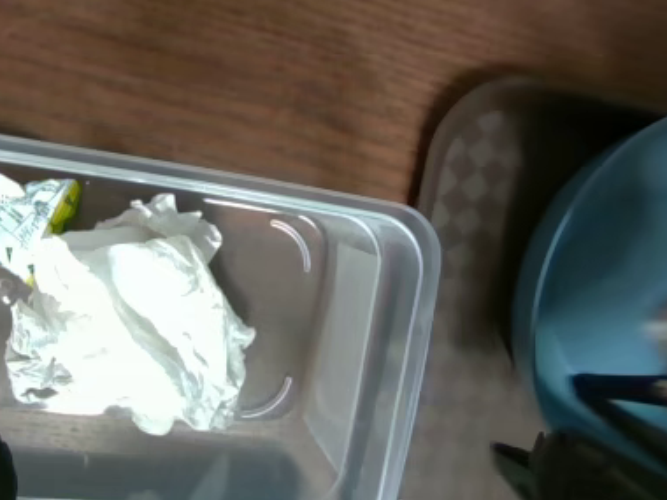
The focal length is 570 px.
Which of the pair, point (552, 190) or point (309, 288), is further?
point (552, 190)

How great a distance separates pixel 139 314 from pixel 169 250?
0.028 meters

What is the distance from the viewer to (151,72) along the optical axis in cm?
25.3

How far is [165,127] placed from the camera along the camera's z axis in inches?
10.13

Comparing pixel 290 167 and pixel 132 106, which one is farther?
pixel 290 167

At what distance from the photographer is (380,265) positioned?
0.217m

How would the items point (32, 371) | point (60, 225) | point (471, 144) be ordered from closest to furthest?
point (32, 371) < point (60, 225) < point (471, 144)

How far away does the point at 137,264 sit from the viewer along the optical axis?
20.6 centimetres

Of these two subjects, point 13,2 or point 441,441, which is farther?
point 441,441

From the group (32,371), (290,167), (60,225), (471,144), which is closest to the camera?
(32,371)

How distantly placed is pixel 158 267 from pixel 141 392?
0.163ft

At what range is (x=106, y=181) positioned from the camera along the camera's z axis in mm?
246

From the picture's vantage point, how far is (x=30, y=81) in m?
0.239

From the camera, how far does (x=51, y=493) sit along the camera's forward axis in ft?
0.854

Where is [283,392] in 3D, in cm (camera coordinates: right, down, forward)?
(-2.6, 7.2, 28.8)

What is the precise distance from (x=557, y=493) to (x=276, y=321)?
7.78 inches

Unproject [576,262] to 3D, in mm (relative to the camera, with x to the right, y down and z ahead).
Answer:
(128, 7, 319)

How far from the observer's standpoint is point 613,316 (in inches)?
12.98

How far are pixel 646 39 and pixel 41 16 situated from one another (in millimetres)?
305

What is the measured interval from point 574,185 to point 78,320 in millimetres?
229

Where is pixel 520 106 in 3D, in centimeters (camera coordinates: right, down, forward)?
(9.4, -7.3, 30.3)

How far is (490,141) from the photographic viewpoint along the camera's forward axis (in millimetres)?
301

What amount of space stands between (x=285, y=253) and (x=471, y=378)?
0.123m
